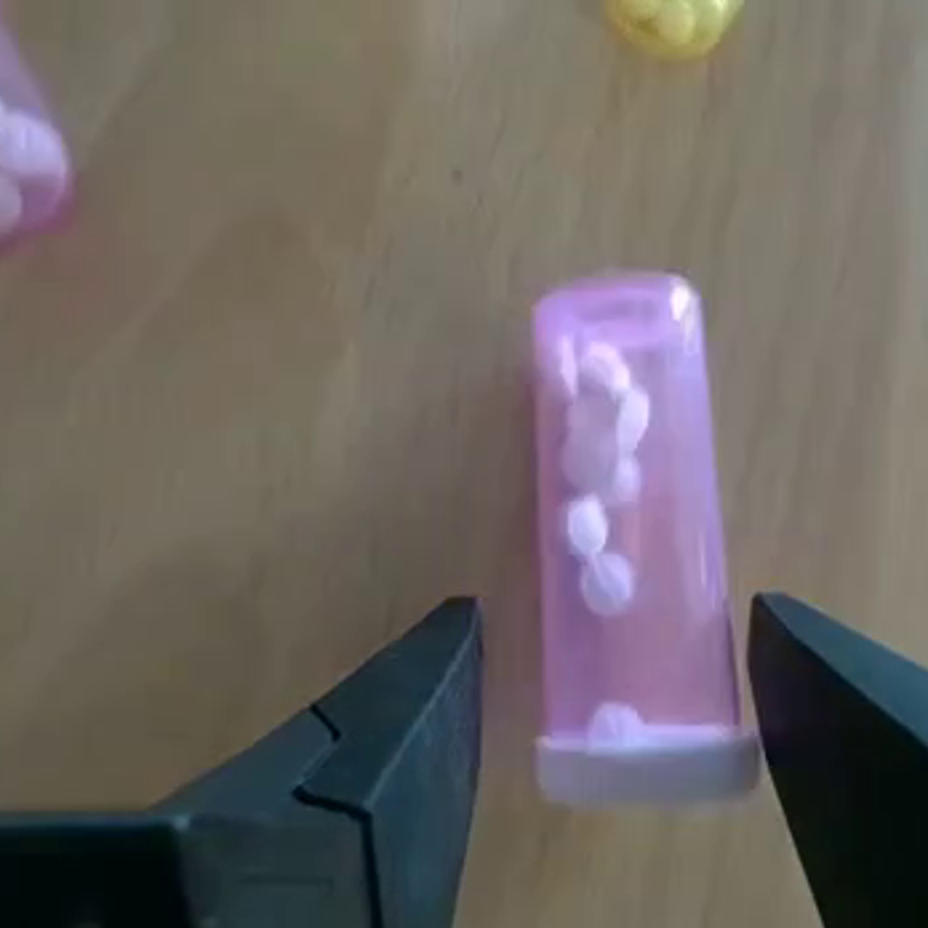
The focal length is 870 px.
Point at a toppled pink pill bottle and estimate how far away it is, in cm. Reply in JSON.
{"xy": [617, 521], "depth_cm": 11.0}
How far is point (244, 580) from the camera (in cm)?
11.0
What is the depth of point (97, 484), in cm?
10.7
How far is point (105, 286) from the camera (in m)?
0.11
